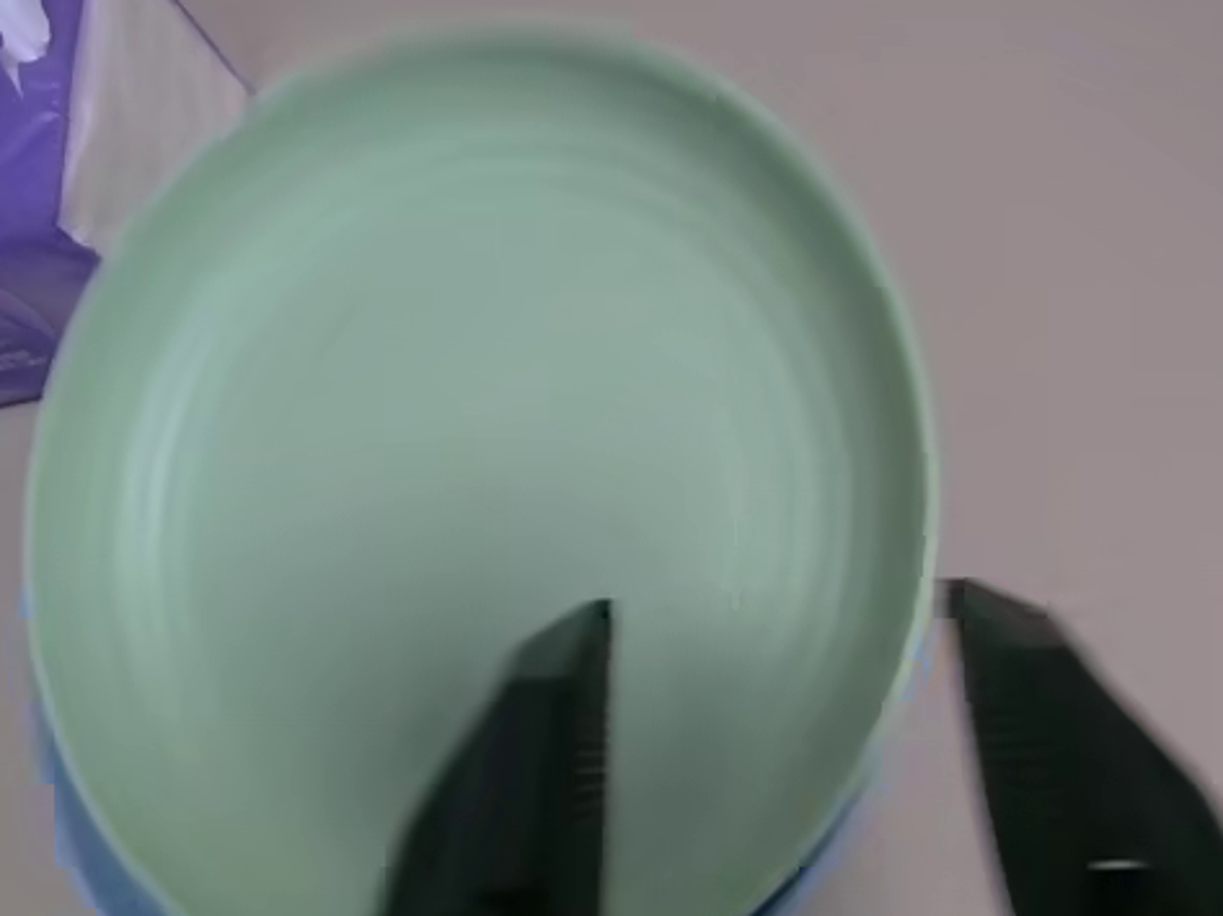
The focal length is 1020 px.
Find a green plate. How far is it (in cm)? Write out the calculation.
Location: (471, 474)
Opposite edges: (27, 595), (935, 484)
Size in pixels = √((935 − 27)² + (595 − 484)²) = 915 px
Real size ≈ 19.2 cm
Depth = focal length × real size ÷ size in pixels = 1020 × 19.2 ÷ 915 = 21.4 cm
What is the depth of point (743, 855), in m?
0.184
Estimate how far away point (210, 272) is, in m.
0.230
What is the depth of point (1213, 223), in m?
0.218
